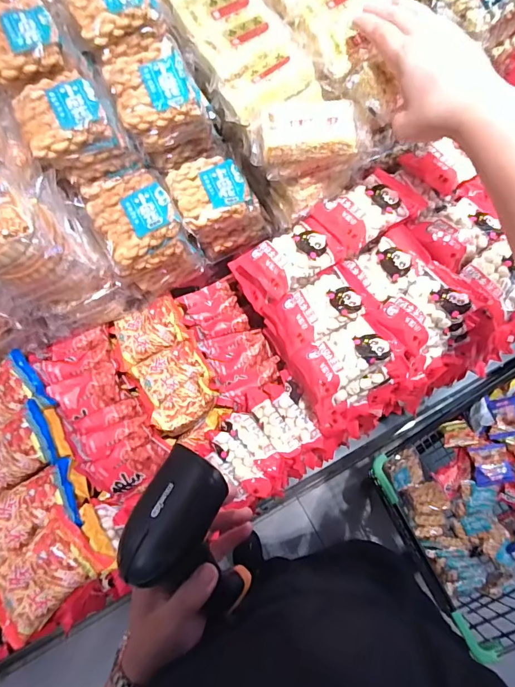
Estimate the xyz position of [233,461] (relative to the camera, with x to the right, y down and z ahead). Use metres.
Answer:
(-0.026, 0.135, 0.482)

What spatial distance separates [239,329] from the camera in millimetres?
579

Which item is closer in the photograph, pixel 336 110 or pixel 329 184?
pixel 336 110

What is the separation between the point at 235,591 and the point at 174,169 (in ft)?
1.46

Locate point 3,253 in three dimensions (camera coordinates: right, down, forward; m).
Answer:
(-0.211, -0.074, 0.377)

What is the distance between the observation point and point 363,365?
42.8 centimetres

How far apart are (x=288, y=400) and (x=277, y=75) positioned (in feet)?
1.13

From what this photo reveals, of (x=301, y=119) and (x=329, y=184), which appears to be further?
(x=329, y=184)

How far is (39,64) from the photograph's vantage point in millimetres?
428

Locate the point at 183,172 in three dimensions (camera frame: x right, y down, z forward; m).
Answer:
(-0.080, -0.188, 0.490)

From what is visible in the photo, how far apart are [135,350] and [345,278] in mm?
267

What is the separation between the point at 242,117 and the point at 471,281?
11.53 inches

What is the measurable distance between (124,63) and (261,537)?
128.4 cm

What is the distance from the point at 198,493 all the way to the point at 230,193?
0.32 m

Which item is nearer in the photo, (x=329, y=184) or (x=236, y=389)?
(x=329, y=184)

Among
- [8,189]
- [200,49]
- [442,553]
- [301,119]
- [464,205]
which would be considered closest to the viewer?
[8,189]

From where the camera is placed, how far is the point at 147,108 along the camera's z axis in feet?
1.42

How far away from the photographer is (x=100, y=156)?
45.0 centimetres

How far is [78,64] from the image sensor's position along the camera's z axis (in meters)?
0.47

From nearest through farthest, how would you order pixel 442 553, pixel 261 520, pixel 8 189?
1. pixel 8 189
2. pixel 442 553
3. pixel 261 520

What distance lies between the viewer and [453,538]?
856 millimetres

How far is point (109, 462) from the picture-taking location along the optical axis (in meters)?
0.49

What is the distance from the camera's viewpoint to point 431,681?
23.5 cm
